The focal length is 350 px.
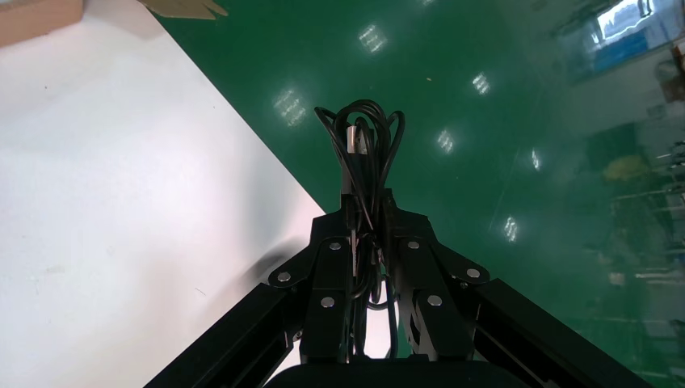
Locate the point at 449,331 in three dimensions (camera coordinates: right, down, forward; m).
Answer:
(0.023, 0.029, 0.078)

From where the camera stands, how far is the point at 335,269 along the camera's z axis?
0.10 m

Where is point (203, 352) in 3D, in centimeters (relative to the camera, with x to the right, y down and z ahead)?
(-3.0, 3.3, 7.4)

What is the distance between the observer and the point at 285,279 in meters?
0.10

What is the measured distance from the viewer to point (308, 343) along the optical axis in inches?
2.97

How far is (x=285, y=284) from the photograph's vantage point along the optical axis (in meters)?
0.10

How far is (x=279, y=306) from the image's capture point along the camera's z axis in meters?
0.09

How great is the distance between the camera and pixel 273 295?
0.304 ft

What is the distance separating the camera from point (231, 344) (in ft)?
0.25

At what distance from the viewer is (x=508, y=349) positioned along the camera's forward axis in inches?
3.43

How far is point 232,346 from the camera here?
0.249 ft
